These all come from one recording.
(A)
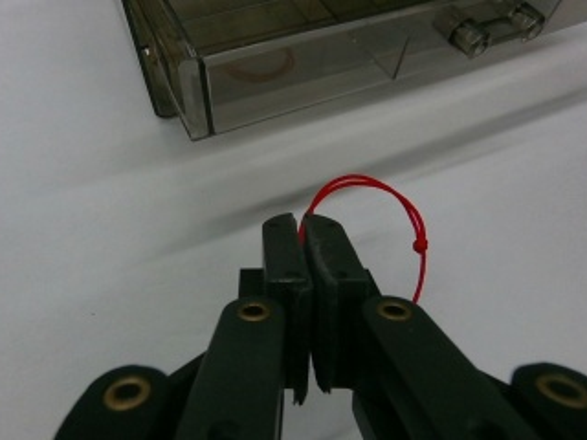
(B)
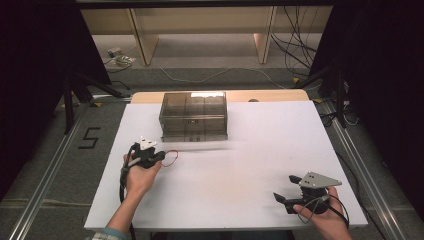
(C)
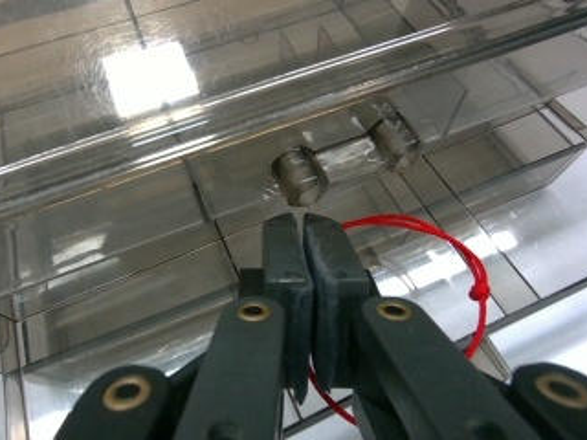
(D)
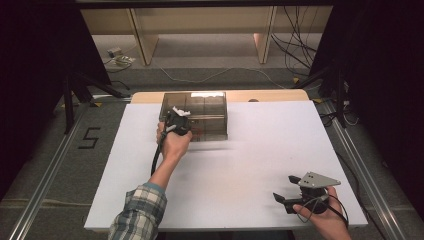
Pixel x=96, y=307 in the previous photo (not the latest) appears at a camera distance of 6.2 in.
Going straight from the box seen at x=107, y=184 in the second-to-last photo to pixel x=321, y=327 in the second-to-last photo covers 2.0 in.
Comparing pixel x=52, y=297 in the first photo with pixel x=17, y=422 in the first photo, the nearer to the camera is pixel x=17, y=422 in the first photo.
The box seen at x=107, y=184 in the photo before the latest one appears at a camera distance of 2.9 in.
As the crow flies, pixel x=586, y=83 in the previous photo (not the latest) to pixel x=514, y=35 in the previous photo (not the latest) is 2.1 in.
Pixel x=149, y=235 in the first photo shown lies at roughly 6.0 in from the camera.
